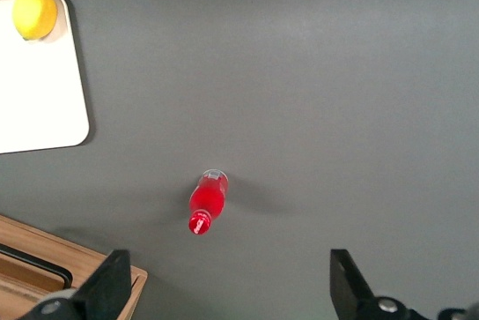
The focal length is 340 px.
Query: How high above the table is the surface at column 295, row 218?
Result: 0.0 cm
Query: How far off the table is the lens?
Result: 60.2 cm
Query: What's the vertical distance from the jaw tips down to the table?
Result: 45.8 cm
